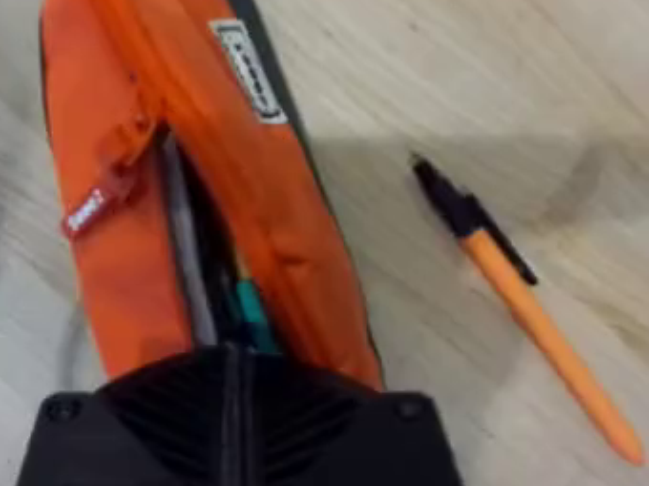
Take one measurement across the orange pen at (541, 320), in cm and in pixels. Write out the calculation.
Physical size ≈ 14.8 cm
Edge pixels: (422, 159), (646, 460)
Size in the image = √((646 − 422)² + (460 − 159)²) = 375 px
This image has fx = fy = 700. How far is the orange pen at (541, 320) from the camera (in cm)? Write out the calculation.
Distance from the camera = focal length × physical size ÷ size in the image = 700 × 14.8 ÷ 375 = 27.6 cm
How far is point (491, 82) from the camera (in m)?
0.261
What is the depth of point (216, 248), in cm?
20.4
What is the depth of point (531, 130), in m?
0.263
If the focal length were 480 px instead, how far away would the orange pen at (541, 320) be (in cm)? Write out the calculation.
Distance from the camera = focal length × physical size ÷ size in the image = 480 × 14.8 ÷ 375 = 18.9 cm
